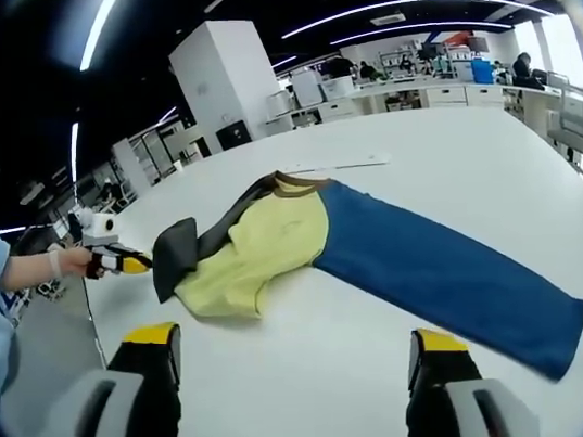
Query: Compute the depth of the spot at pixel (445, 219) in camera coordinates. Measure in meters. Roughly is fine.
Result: 0.24 meters.
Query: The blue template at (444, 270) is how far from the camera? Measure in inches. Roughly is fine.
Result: 7 inches.
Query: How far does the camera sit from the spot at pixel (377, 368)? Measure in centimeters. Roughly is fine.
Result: 14 centimeters.
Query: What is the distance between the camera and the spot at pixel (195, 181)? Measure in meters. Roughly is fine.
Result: 0.98 meters.
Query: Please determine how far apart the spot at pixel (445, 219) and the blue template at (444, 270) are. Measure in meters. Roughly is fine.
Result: 0.09 meters.
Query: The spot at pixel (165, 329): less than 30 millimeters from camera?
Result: No.
